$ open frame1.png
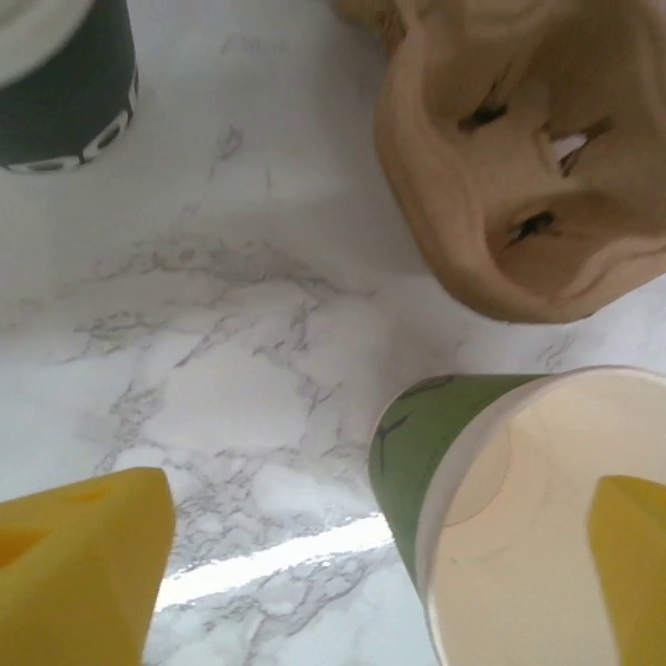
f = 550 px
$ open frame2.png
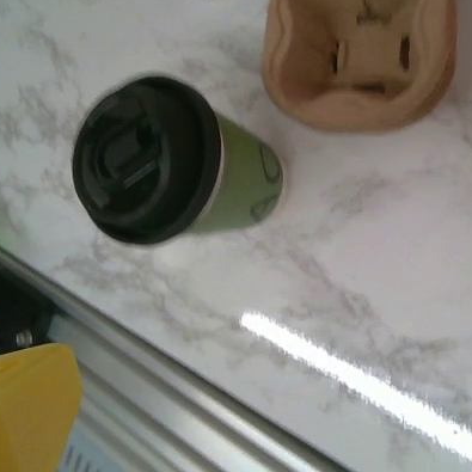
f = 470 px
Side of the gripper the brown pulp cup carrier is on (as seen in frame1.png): right
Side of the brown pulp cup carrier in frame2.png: right.
